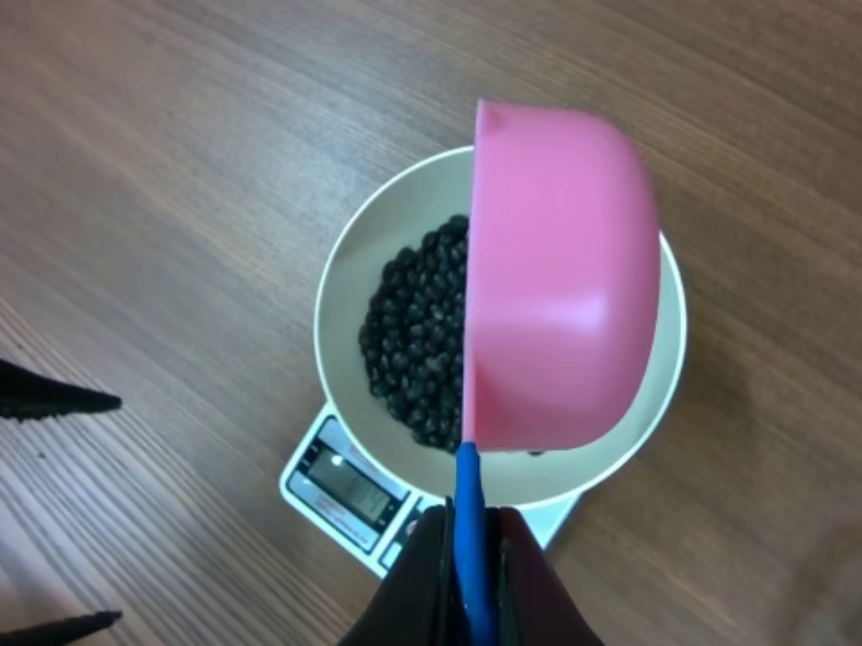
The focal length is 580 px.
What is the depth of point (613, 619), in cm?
33.0
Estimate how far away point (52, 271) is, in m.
0.424
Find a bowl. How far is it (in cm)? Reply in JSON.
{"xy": [527, 481], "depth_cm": 27.7}
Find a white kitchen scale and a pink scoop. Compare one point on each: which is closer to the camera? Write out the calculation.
White kitchen scale: pixel (363, 508), depth ~ 34.3 cm
Pink scoop: pixel (562, 288), depth ~ 10.5 cm
Compare the depths: 10.5 < 34.3
Closer: pink scoop
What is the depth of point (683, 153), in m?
0.365
